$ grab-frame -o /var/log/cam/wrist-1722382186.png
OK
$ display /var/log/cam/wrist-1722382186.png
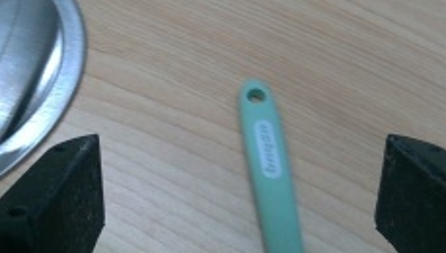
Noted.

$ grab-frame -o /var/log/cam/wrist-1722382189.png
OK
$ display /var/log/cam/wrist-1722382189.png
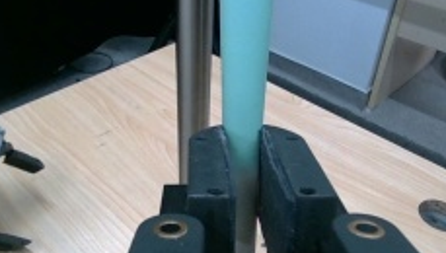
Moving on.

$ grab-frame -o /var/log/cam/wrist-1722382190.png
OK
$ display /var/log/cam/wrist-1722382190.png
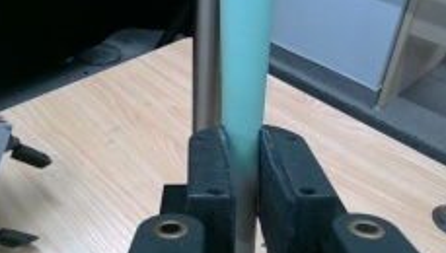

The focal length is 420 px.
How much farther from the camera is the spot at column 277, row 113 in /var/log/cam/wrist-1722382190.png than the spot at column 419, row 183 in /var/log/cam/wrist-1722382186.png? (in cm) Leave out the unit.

55.4

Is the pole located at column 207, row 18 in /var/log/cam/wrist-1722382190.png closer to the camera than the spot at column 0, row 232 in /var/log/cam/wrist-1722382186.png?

no

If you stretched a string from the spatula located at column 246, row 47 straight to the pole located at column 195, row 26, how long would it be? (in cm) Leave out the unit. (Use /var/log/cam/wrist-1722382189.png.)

12.7

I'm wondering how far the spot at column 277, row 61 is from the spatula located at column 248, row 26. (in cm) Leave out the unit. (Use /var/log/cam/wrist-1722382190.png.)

191.9

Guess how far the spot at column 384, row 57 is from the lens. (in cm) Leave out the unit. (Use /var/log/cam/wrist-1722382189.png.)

160.8

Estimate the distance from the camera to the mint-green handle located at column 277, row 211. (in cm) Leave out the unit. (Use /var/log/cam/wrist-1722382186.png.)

15.0

